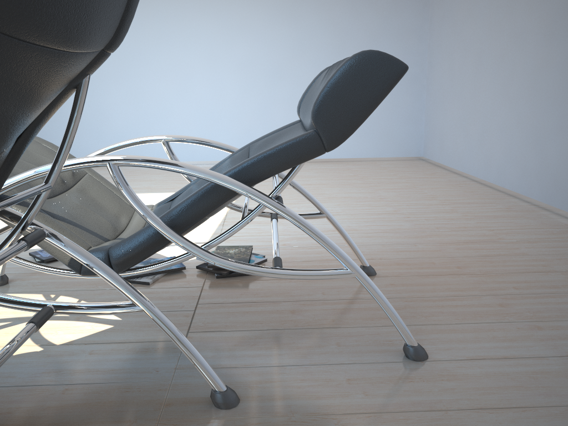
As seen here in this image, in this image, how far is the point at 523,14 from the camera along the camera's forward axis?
12.4ft

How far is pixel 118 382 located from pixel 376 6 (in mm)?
5583

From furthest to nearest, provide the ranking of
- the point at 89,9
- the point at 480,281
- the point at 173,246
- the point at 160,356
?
1. the point at 173,246
2. the point at 480,281
3. the point at 160,356
4. the point at 89,9

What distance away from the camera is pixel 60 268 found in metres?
1.55

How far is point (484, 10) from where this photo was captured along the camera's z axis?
4468 mm

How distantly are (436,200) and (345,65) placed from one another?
2.74m

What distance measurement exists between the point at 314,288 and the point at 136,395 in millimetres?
966

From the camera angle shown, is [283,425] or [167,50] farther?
[167,50]

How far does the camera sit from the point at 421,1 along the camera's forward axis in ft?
19.4

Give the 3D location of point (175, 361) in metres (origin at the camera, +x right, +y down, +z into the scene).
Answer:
(-0.35, 0.48, 1.59)

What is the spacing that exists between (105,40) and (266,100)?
5219 millimetres

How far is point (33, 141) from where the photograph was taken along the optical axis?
2.01 meters

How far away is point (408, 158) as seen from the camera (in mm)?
6349

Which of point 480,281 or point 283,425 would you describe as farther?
point 480,281

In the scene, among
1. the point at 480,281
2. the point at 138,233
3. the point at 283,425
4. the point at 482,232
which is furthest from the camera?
the point at 482,232

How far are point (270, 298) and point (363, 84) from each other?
1025 mm

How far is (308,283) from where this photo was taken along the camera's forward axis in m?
2.22

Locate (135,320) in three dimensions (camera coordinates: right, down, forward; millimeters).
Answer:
(-569, 413, 1881)

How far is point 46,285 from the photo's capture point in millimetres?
2251

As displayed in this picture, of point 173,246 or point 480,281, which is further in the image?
point 173,246

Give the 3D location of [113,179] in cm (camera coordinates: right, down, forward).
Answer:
(-49, -10, 142)

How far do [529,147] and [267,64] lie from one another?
3344 millimetres

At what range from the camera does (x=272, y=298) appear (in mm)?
2066
